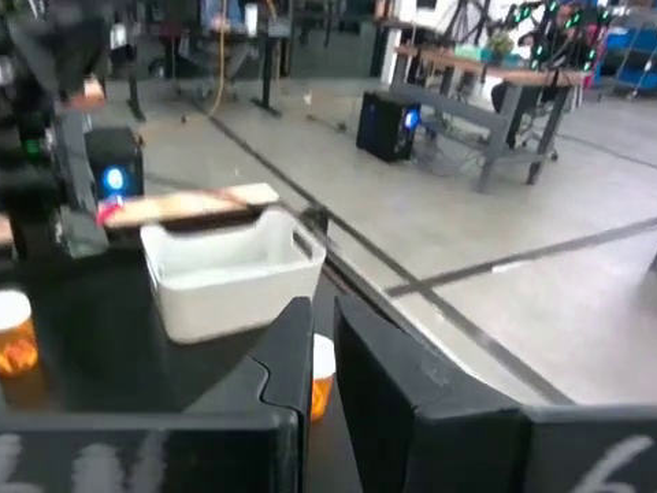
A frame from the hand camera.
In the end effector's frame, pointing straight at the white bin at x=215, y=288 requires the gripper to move down.
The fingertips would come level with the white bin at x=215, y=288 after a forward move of 12.6 in.
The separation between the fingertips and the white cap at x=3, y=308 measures 16.4 in.
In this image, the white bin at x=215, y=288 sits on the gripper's left.
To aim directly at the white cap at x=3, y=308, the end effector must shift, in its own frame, down.
